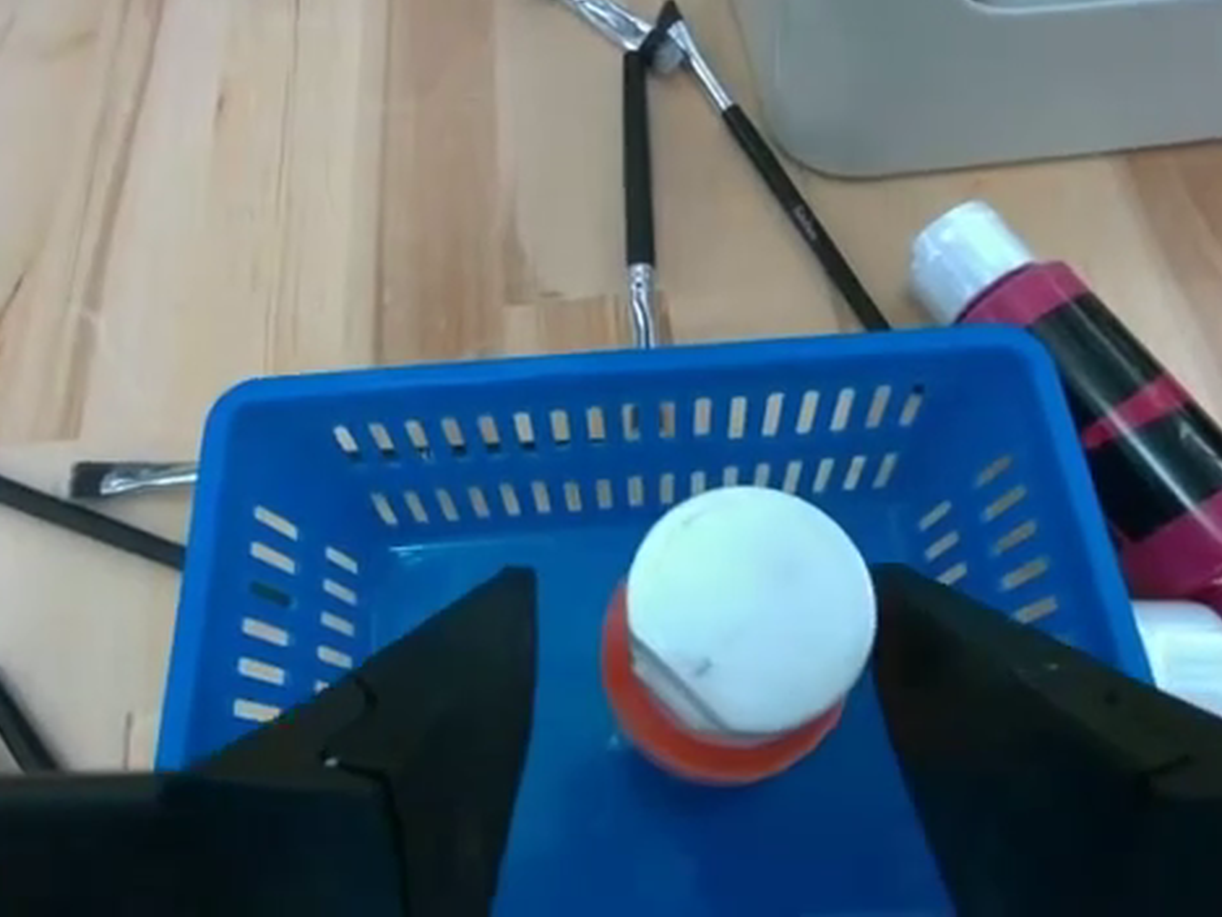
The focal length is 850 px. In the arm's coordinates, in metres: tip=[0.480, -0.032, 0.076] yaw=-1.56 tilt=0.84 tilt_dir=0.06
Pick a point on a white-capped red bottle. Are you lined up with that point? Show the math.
White-capped red bottle: at (730, 626)
Where the gripper would land if lowered straight down: (716, 603)
Gap right in the picture ≈ 0.001 m
Gap up in the picture ≈ -0.009 m
Picture right, in the arm's axes = (cos(yaw), sin(yaw)) = (cos(-1.56), sin(-1.56)) = (0.011, -1.000)
Picture up, in the arm's axes = (-sin(yaw), cos(yaw)) = (1.000, 0.011)
Move = gap right * picture right + gap up * picture up = 0.001 * (0.011, -1.000) + (-0.009) * (1.000, 0.011) = (-0.009, -0.001) m
New position = tip + move = (0.480, -0.032) + (-0.009, -0.001) = (0.471, -0.033) m
Distance to move = sqrt((-0.009)^2 + (-0.001)^2) = 0.009 m
Lined up (within 0.02 m)? 0.009 < 0.02, so yes
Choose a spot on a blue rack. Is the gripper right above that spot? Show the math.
Blue rack: at (579, 462)
Where the gripper would land if lowered straight down: (716, 603)
Gap right in the picture ≈ -0.025 m
Gap up in the picture ≈ 0.047 m
Picture right, in the arm's axes = (cos(yaw), sin(yaw)) = (cos(-1.56), sin(-1.56)) = (0.011, -1.000)
Picture up, in the arm's axes = (-sin(yaw), cos(yaw)) = (1.000, 0.011)
Move = gap right * picture right + gap up * picture up = -0.025 * (0.011, -1.000) + 0.047 * (1.000, 0.011) = (0.047, 0.026) m
New position = tip + move = (0.480, -0.032) + (0.047, 0.026) = (0.527, -0.006) m
Distance to move = sqrt(0.047^2 + 0.026^2) = 0.054 m
Lined up (within 0.02 m)? 0.054 >= 0.02, so no
